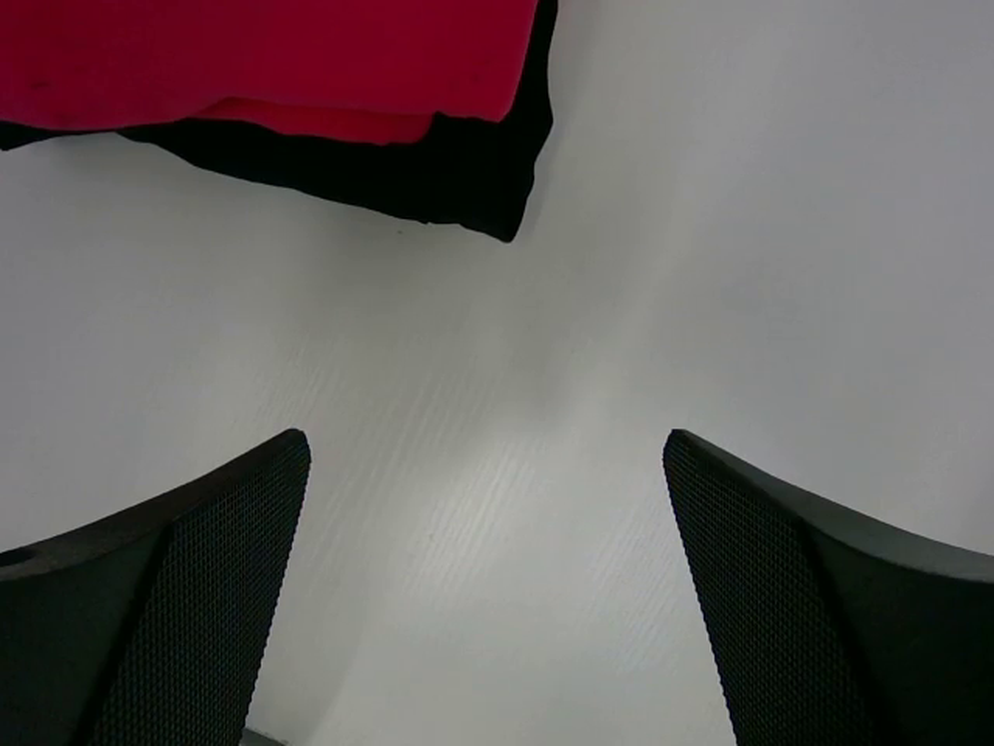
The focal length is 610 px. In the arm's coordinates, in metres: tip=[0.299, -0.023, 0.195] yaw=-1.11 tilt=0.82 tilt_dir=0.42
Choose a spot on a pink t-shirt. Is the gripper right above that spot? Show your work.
Pink t-shirt: at (84, 62)
Going straight down, the gripper lands at: (473, 392)
Gap right in the picture ≈ -0.150 m
Gap up in the picture ≈ 0.132 m
Picture right, in the arm's axes = (cos(yaw), sin(yaw)) = (cos(-1.11), sin(-1.11)) = (0.445, -0.896)
Picture up, in the arm's axes = (-sin(yaw), cos(yaw)) = (0.896, 0.445)
Move = gap right * picture right + gap up * picture up = -0.150 * (0.445, -0.896) + 0.132 * (0.896, 0.445) = (0.052, 0.193) m
New position = tip + move = (0.299, -0.023) + (0.052, 0.193) = (0.351, 0.170) m
Length of the move = sqrt(0.052^2 + 0.193^2) = 0.200 m
Lined up (within 0.02 m)? 0.200 >= 0.02, so no
